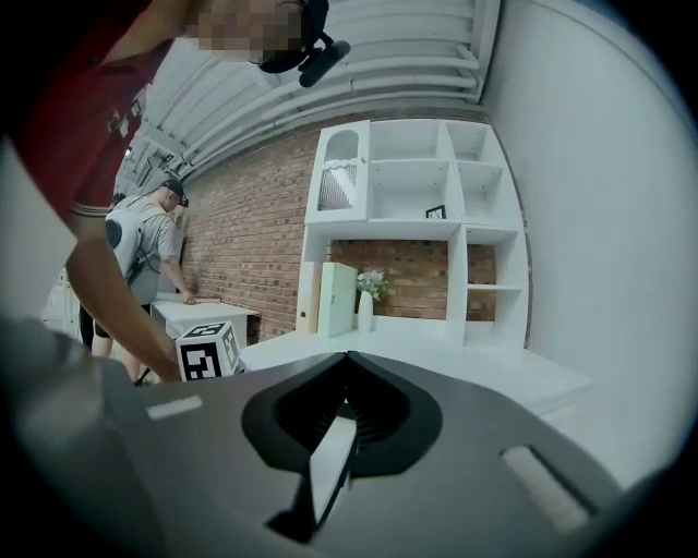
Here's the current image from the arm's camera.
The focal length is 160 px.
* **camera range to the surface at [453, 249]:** 27.6 inches
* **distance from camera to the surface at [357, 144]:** 28.9 inches
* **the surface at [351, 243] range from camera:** 39.6 inches
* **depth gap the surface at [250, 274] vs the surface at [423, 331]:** 17.2 inches
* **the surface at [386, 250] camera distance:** 37.3 inches
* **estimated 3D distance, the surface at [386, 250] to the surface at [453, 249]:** 14.5 inches
